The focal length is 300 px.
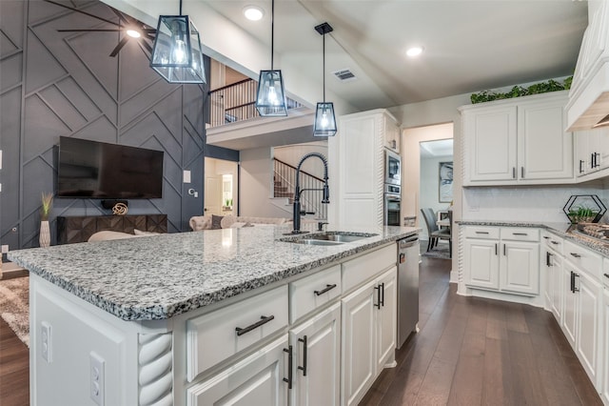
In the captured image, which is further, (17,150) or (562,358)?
(17,150)

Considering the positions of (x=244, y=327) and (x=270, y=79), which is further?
(x=270, y=79)

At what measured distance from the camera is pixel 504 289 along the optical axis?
3.38 metres

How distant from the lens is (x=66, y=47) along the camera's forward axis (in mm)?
4758

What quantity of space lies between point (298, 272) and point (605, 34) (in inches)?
80.0

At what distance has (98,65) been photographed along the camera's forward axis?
514cm

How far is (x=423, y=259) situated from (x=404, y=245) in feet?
13.7

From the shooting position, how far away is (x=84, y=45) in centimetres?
497

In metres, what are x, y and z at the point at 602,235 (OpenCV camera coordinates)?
(1.97, 0.22, 1.96)

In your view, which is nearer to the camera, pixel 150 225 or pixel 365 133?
pixel 365 133

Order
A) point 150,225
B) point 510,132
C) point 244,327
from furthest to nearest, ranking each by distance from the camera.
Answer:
1. point 150,225
2. point 510,132
3. point 244,327

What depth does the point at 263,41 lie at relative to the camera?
9.55 ft

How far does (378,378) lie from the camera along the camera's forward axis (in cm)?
189

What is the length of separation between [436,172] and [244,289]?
30.5 feet

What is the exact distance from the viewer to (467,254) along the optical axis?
3.59m

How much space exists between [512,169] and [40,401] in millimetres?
4363

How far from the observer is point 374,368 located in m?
1.73

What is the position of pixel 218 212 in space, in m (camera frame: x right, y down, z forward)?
(-2.69, 0.28, 9.30)

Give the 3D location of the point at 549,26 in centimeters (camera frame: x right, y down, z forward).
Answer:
(217, -156, 263)

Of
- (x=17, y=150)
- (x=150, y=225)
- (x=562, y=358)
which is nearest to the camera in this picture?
(x=562, y=358)

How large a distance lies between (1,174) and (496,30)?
6302mm

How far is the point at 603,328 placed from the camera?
162 centimetres

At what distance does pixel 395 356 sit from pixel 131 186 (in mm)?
5354
